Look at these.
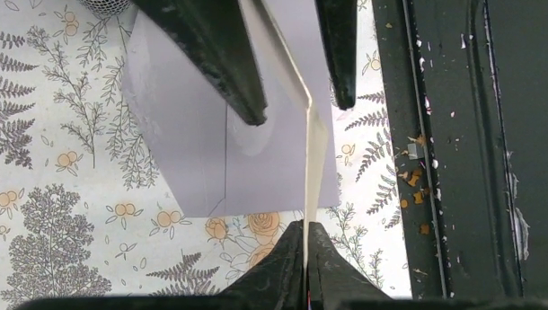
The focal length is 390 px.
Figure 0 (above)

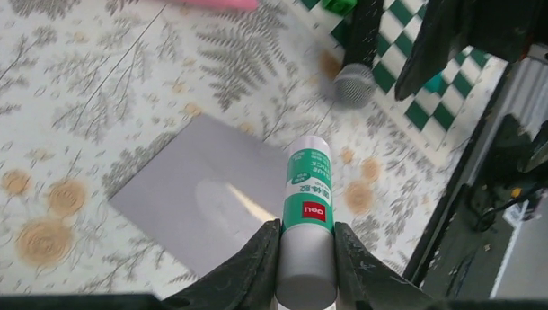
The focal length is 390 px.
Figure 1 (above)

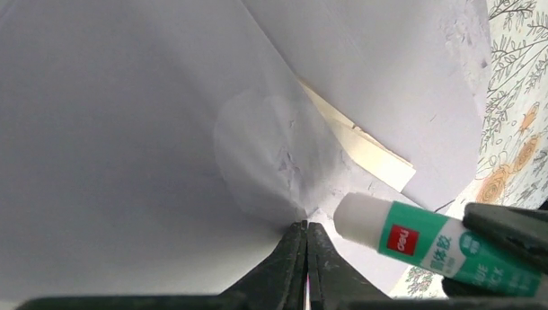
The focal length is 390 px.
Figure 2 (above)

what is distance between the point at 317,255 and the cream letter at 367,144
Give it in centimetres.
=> roughly 6.5 centimeters
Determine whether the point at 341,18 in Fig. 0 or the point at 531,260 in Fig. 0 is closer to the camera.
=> the point at 341,18 in Fig. 0
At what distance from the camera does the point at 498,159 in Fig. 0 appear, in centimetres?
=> roughly 30.5 centimeters
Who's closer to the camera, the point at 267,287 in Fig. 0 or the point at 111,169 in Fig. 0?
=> the point at 267,287 in Fig. 0
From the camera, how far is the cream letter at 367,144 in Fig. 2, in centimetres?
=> roughly 15.3 centimeters
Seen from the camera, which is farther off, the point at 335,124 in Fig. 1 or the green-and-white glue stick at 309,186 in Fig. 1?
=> the point at 335,124 in Fig. 1
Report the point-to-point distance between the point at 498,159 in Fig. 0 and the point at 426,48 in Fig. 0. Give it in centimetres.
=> roughly 11.0 centimeters
